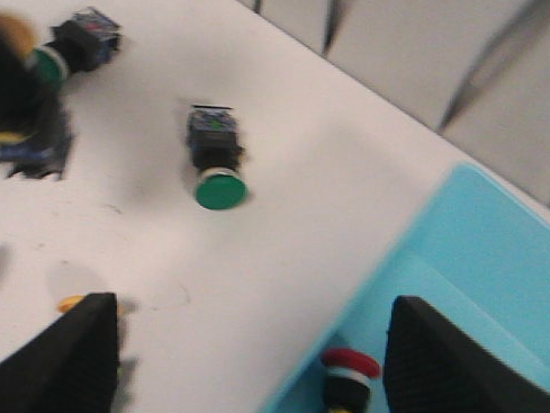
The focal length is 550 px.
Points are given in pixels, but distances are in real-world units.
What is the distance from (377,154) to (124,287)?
246 mm

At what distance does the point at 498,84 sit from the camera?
0.443 meters

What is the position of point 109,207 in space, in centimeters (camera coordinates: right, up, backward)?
(-11.9, -0.1, -39.6)

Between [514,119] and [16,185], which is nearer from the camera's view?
[16,185]

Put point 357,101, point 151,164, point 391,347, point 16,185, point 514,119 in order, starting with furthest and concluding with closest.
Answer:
point 357,101 → point 514,119 → point 151,164 → point 16,185 → point 391,347

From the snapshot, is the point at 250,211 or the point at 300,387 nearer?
the point at 300,387

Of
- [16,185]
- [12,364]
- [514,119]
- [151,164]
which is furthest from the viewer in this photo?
[514,119]

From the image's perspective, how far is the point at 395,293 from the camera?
42.1 cm

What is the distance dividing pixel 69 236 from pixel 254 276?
13.3cm

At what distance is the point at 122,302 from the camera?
1.198 feet

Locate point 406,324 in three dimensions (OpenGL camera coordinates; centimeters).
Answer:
(2.4, -2.2, -10.4)

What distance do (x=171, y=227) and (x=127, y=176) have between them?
54 mm

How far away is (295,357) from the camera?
1.251 ft

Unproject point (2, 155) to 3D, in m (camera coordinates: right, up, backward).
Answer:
(-0.111, 0.021, -0.222)

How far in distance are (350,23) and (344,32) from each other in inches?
0.51

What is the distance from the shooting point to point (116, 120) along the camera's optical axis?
435 millimetres

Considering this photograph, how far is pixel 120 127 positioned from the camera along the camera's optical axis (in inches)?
17.06

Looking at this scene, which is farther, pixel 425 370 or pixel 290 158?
pixel 290 158

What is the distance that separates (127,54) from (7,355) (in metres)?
0.265

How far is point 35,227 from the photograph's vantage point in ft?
1.224

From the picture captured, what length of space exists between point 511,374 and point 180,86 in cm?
42.3

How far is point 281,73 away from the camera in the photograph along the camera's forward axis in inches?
20.03

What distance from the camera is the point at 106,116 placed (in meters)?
0.435
